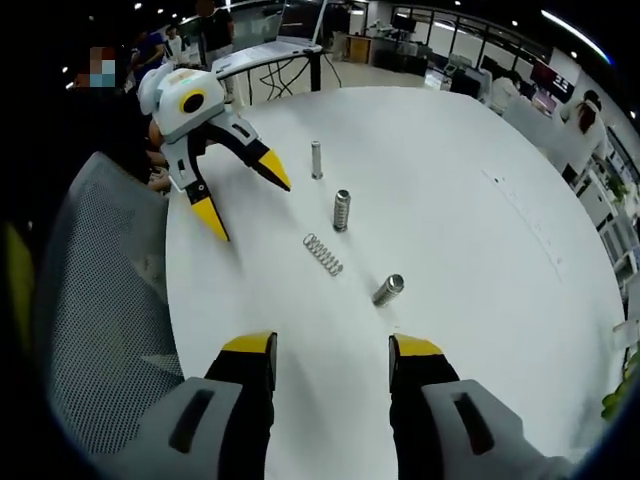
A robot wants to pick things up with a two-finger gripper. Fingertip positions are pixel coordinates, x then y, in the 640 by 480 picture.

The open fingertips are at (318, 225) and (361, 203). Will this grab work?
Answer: Yes

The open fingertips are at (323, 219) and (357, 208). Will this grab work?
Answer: Yes

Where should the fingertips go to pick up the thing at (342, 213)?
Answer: [[323, 211], [358, 215]]

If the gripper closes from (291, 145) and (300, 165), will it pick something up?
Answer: No

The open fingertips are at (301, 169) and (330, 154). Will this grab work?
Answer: Yes

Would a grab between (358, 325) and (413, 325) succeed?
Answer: No

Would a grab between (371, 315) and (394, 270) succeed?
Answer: Yes

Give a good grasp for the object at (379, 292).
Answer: [[370, 281], [401, 307]]

